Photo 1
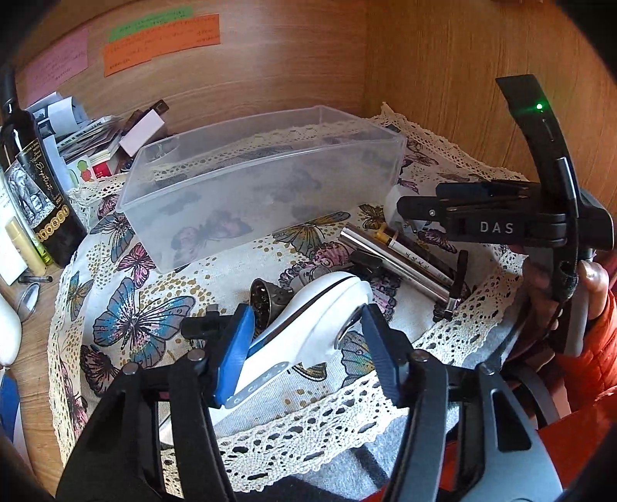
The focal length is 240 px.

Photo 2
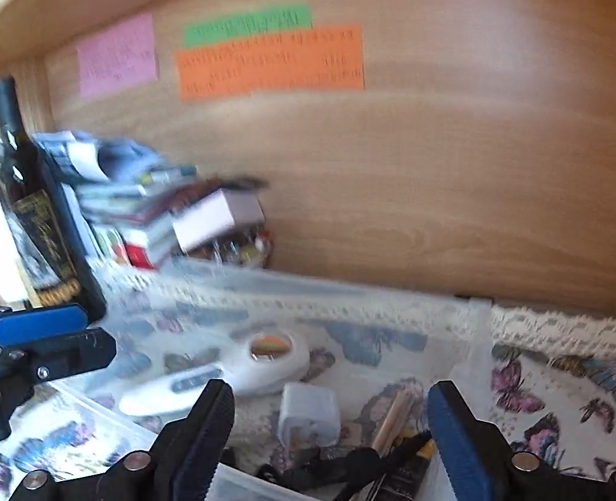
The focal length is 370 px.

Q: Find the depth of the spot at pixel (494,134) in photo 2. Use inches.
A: 11.9
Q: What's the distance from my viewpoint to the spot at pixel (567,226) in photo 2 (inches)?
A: 12.1
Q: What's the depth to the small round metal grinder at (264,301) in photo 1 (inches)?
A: 5.5
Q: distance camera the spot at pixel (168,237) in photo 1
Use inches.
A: 6.4
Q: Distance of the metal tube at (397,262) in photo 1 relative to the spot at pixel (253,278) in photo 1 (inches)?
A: 4.2
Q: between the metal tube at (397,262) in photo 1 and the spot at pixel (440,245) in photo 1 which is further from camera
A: spot at pixel (440,245) in photo 1
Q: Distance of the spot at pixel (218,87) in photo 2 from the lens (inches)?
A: 14.5
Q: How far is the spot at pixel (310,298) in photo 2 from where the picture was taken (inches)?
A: 13.5
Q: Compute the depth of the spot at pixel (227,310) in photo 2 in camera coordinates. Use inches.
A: 14.0
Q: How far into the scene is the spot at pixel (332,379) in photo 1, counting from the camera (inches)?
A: 4.8
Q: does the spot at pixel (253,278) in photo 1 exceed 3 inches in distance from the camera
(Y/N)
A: Y
